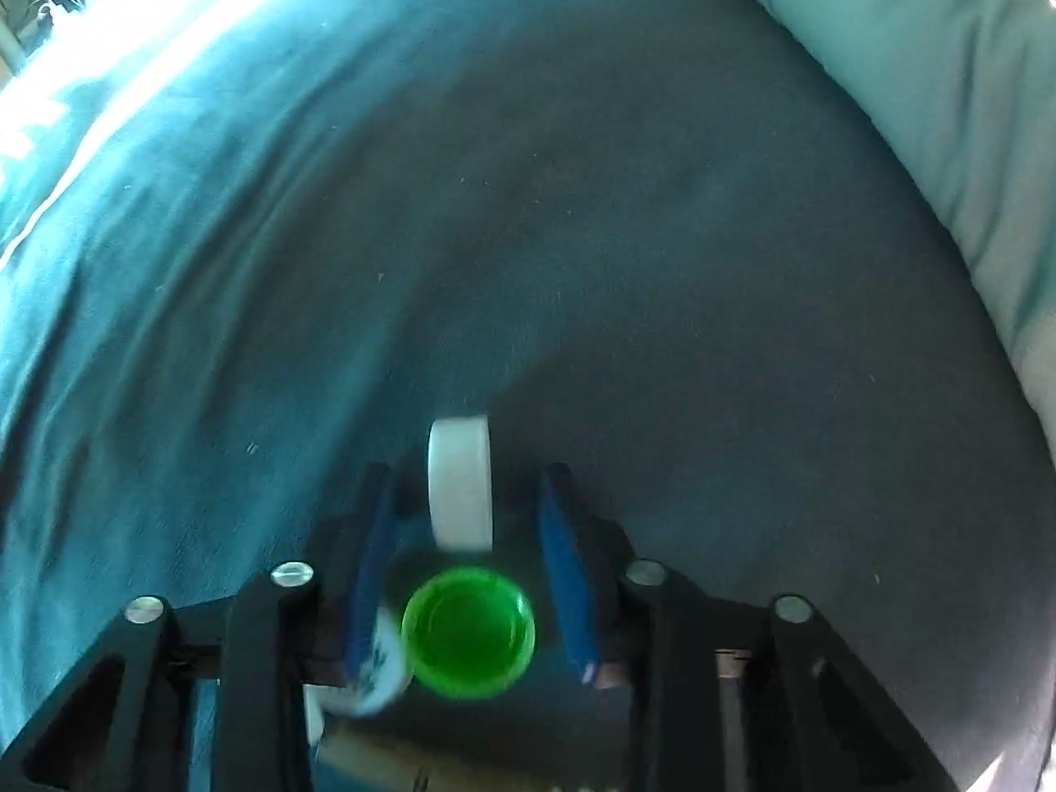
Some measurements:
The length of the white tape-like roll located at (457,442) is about 3 cm.
